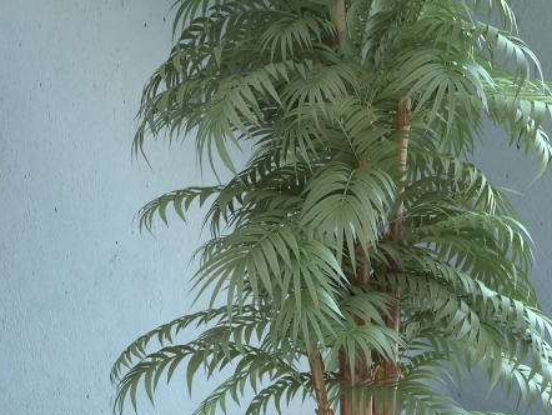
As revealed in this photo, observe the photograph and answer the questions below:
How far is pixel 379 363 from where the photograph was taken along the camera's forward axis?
2202mm

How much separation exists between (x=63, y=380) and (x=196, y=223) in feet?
2.10

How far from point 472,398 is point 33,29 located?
1991 millimetres

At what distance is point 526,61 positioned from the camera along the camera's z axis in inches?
72.5

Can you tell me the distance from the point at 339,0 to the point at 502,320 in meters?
0.70

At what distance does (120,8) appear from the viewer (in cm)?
316

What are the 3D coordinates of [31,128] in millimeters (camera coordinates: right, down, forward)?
(-653, -215, 2937)

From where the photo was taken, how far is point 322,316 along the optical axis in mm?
1794

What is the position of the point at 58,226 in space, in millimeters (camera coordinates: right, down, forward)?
(-590, 51, 2968)

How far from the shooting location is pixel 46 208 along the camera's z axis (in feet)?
9.68

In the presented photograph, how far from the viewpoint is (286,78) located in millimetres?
1911

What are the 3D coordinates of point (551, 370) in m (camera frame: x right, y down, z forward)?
(0.48, 0.29, 2.02)

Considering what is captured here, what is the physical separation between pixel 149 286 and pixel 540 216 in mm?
1114

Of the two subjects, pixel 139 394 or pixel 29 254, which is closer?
pixel 29 254

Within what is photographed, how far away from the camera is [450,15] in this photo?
2210mm

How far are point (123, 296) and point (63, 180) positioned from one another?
0.37 m

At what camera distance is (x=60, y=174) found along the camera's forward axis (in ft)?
9.79

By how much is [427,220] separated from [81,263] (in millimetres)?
1116

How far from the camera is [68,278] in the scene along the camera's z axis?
2.98 metres
